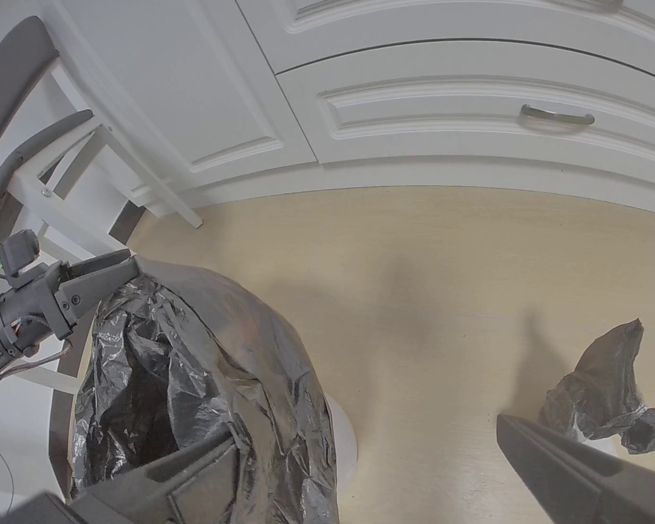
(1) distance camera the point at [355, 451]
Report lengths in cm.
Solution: about 26.0 centimeters
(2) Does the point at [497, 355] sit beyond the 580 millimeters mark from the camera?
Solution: no
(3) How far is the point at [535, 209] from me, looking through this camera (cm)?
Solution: about 33.6 centimeters
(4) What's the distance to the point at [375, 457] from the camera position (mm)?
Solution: about 252 millimeters
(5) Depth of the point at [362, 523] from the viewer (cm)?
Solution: about 20.7 centimeters
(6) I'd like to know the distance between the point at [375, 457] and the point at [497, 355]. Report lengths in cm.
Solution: about 21.2 centimeters
